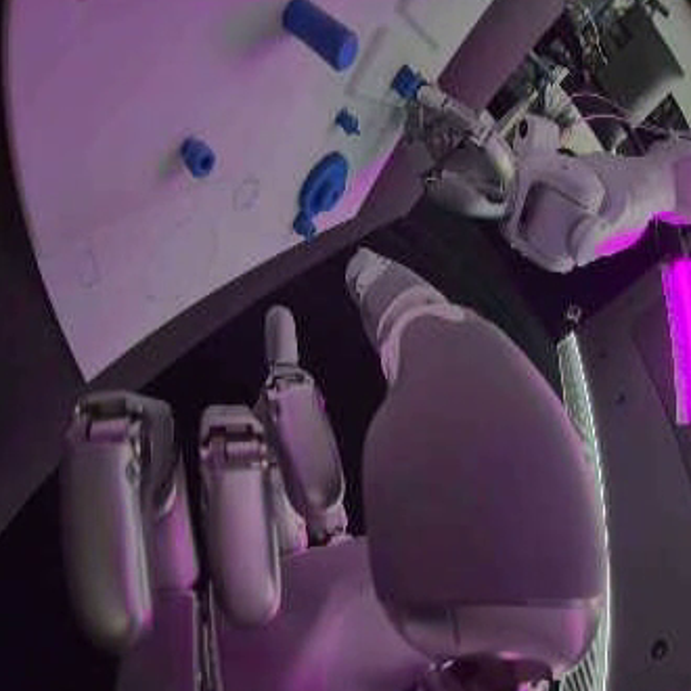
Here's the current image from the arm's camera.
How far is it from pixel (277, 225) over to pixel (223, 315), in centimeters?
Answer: 11.2 centimeters
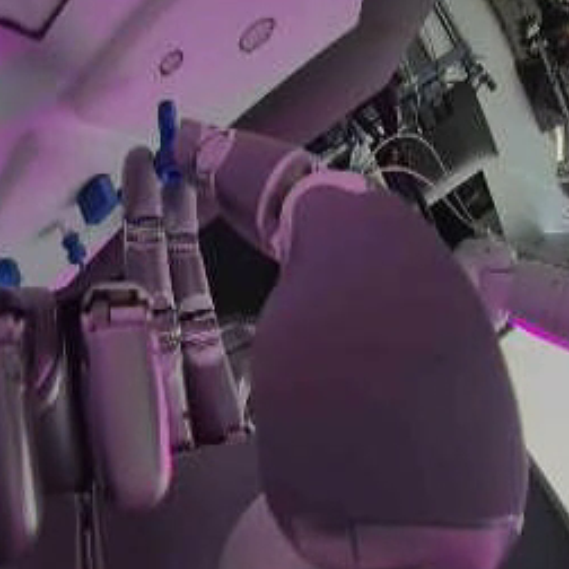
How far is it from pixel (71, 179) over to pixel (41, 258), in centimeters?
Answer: 11.0 centimeters
